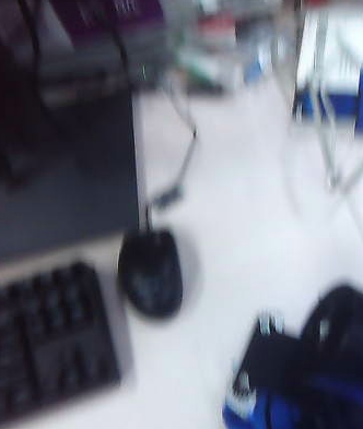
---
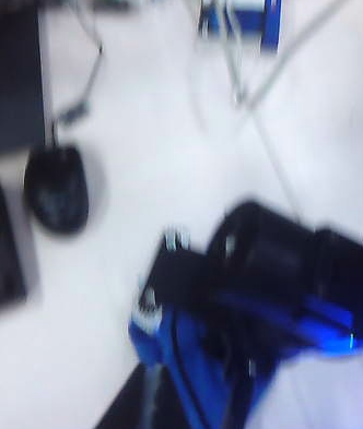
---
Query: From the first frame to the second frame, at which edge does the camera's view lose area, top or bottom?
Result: top
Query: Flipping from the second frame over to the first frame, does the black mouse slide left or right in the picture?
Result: right
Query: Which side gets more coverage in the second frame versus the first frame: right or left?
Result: right
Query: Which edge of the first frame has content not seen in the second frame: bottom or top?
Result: top
